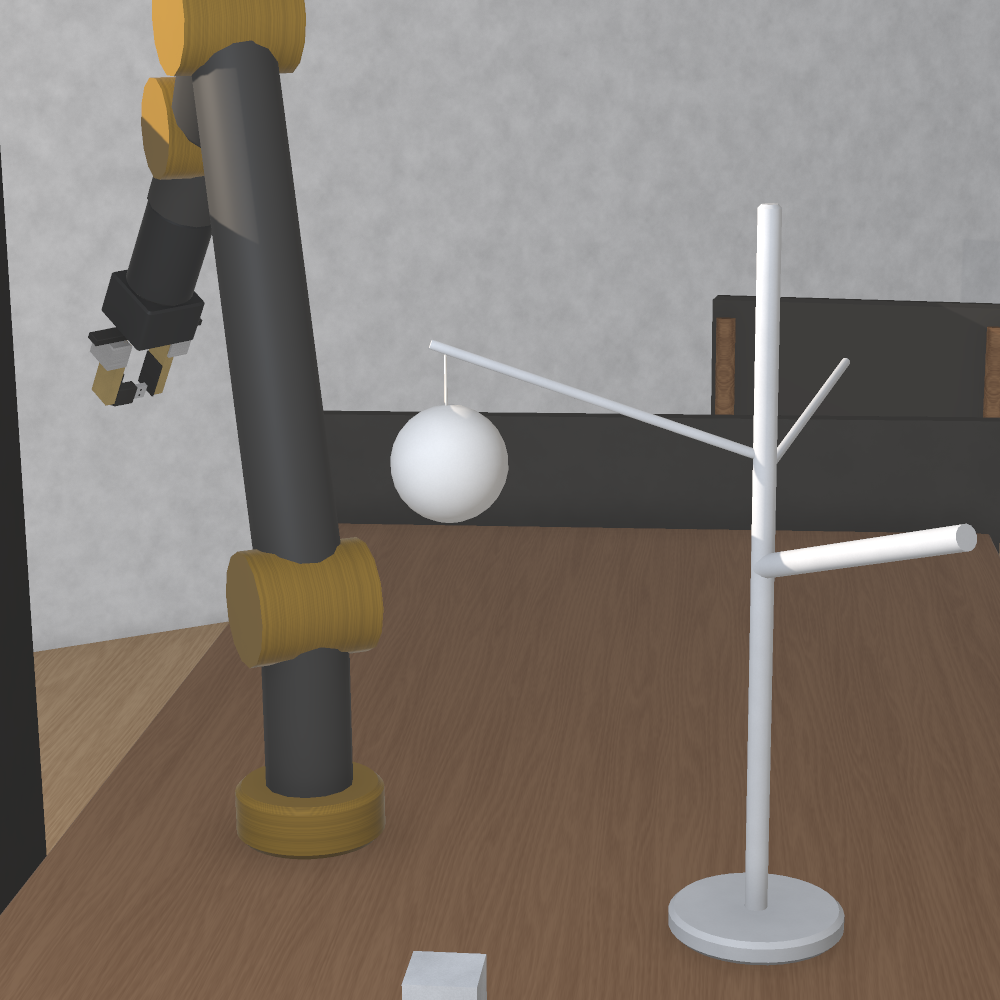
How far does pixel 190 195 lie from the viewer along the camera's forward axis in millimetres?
1548

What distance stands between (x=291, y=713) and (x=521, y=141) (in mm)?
3314

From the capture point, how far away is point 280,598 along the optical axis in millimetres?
1296

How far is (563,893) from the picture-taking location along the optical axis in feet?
4.197

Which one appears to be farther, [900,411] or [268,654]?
[900,411]

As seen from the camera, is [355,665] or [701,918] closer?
[701,918]

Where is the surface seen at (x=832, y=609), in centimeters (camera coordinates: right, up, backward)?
(29.3, -9.7, -185.7)

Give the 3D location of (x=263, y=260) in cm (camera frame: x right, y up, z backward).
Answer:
(-14.8, 15.0, -131.9)

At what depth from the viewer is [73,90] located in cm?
402.8

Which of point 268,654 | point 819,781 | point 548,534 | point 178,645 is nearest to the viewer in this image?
point 268,654

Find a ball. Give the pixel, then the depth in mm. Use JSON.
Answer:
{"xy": [449, 463], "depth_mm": 1125}

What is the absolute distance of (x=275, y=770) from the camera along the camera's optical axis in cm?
134.6

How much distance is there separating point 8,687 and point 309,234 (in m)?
2.262

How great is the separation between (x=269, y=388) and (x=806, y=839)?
44.9 centimetres

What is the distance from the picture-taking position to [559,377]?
4678 millimetres

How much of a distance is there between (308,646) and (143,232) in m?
0.426

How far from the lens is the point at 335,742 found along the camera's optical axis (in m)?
1.341

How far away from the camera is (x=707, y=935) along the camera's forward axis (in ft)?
3.905
